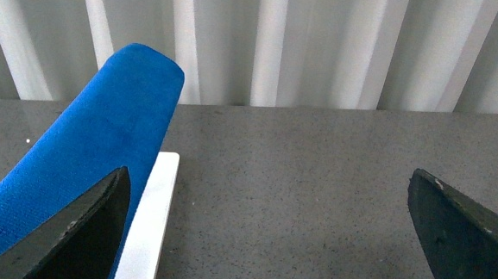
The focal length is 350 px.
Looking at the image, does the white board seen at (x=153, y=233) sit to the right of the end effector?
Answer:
no
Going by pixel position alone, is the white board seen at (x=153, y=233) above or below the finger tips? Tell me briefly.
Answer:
In the photo, the white board seen at (x=153, y=233) is below the finger tips.
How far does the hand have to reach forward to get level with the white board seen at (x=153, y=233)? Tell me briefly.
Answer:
Around 0.195 meters forward.
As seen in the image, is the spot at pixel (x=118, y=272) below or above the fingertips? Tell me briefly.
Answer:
The spot at pixel (x=118, y=272) appears below the fingertips in the image.
